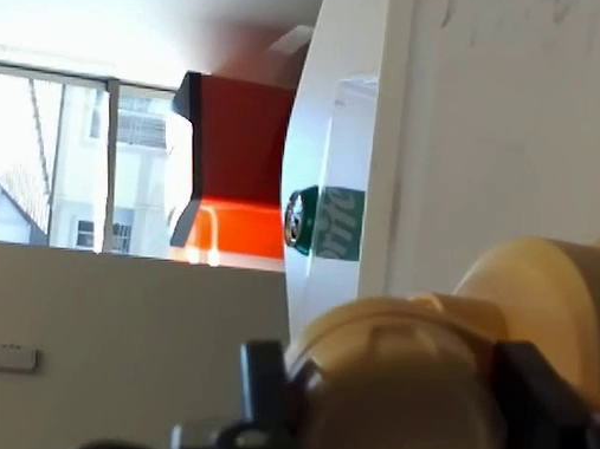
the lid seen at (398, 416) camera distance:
16 centimetres
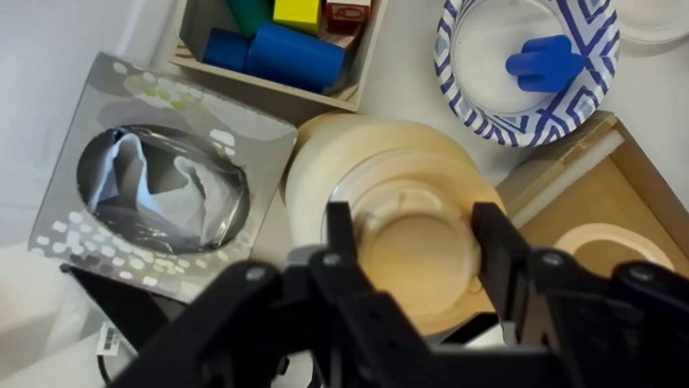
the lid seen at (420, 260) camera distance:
16 centimetres
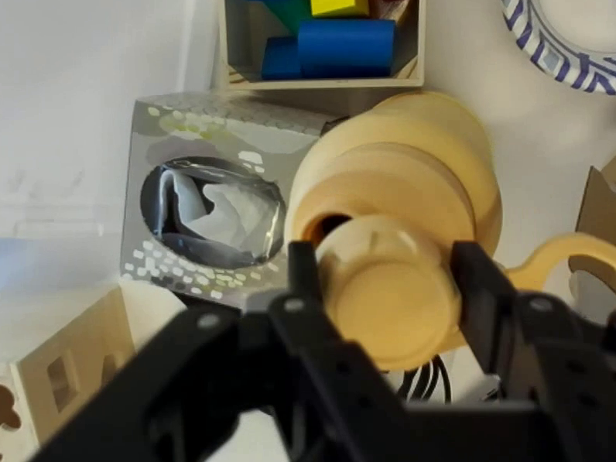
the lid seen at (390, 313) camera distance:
16 centimetres
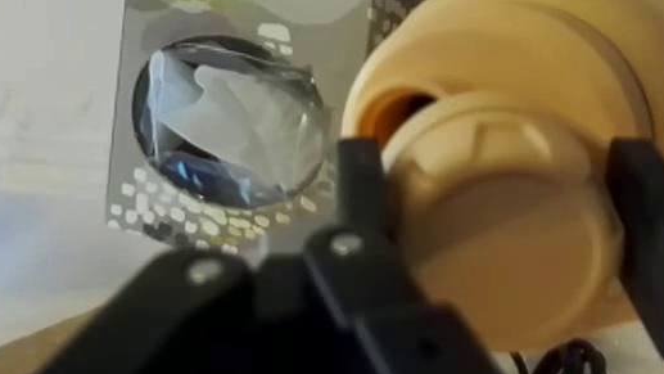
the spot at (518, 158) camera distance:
16 centimetres
